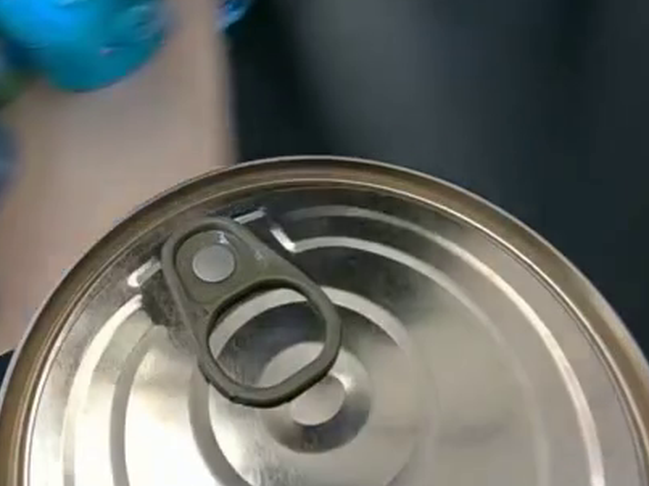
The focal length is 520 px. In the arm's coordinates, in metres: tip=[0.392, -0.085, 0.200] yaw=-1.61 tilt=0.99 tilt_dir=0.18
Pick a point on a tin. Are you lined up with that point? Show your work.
Tin: pixel (335, 356)
Spot straight below the gripper: (307, 332)
Error right in the image ~ 0.011 m
Error up in the image ~ -0.018 m
Image right, in the arm's axes = (cos(yaw), sin(yaw)) = (cos(-1.61), sin(-1.61)) = (-0.039, -0.999)
Image up, in the arm's axes = (-sin(yaw), cos(yaw)) = (0.999, -0.039)
Move = error right * image right + error up * image up = 0.011 * (-0.039, -0.999) + (-0.018) * (0.999, -0.039) = (-0.018, -0.010) m
New position = tip + move = (0.392, -0.085) + (-0.018, -0.010) = (0.374, -0.095) m
Length of the move = sqrt((-0.018)**2 + (-0.010)**2) = 0.021 m
Lined up (within 0.02 m)? 0.021 >= 0.02, so no
